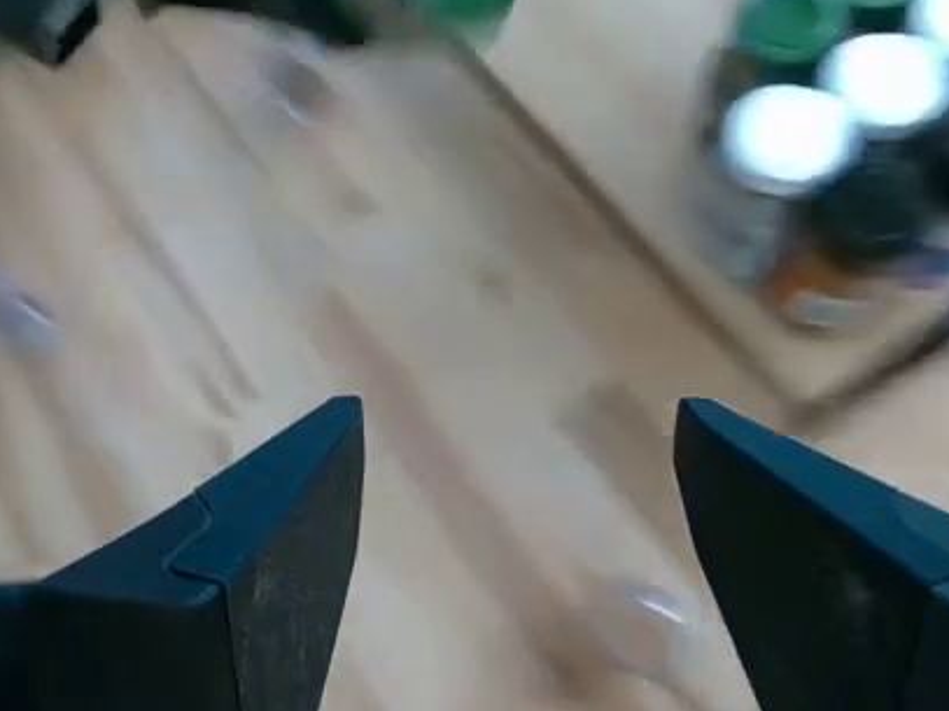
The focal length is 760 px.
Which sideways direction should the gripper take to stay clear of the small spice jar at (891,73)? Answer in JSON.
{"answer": "left"}
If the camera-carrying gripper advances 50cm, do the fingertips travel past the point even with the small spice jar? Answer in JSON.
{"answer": true}
